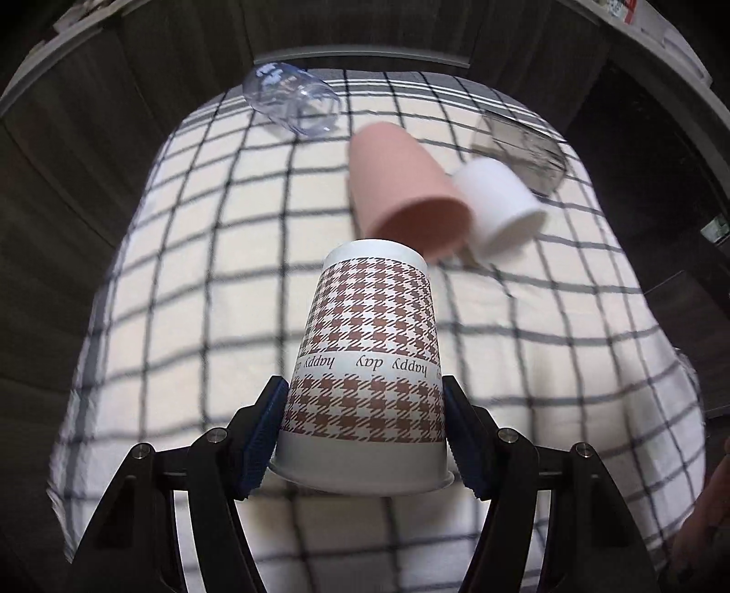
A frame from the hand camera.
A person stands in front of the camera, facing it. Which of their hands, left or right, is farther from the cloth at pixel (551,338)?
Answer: right
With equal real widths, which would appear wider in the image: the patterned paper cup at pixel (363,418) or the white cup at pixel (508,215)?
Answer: the patterned paper cup
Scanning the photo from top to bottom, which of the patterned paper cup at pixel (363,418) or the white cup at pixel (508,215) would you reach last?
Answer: the patterned paper cup
